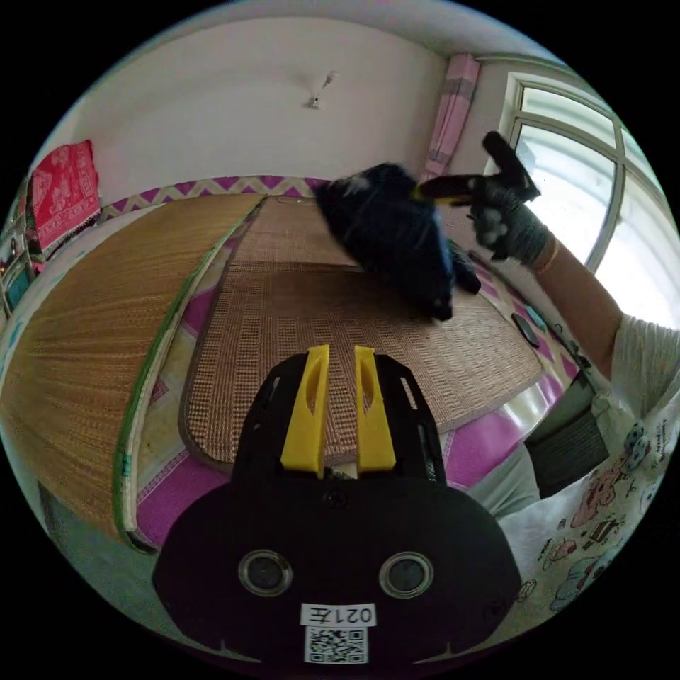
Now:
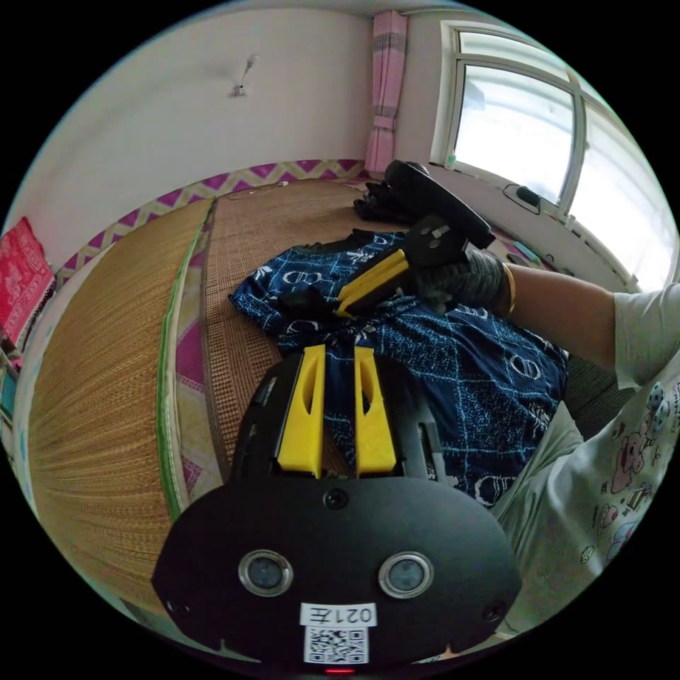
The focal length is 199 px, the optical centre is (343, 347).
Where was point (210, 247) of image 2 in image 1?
[246, 236]
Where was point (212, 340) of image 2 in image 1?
[219, 302]
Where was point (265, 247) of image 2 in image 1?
[289, 250]
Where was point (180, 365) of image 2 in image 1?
[186, 315]
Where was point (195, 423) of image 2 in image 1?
[180, 357]
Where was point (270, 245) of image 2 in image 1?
[294, 249]
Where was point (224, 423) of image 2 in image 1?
[202, 361]
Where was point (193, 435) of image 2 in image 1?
[174, 365]
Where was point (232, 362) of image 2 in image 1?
[228, 323]
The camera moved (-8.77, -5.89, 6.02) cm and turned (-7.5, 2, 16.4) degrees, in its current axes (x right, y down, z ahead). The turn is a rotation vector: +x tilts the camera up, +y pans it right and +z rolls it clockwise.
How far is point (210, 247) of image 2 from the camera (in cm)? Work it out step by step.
Same point in image 1: (246, 236)
Lens distortion: too large to triangulate
Depth ≈ 65.9 cm
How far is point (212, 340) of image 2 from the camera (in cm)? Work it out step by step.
Same point in image 1: (219, 302)
Lens distortion: too large to triangulate
Depth ≈ 37.8 cm
